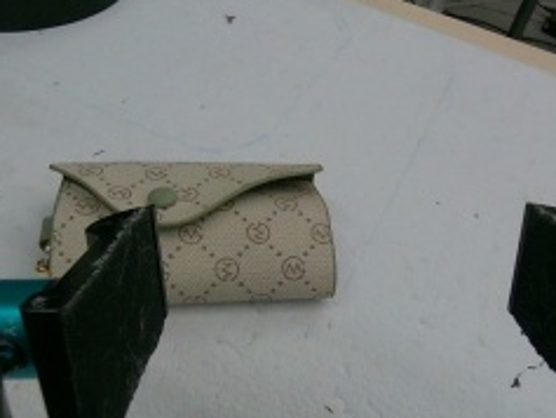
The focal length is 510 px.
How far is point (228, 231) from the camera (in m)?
0.185
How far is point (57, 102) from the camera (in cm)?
25.7
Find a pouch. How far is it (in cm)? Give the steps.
Pixel: (235, 236)
Edge pixels: (187, 163), (187, 304)
Apparent size = 304 − 163 = 141 px
Actual size ≈ 5.6 cm
Depth = focal length × actual size / apparent size = 510 × 5.6 / 141 = 20.3 cm
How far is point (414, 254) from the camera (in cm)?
22.3
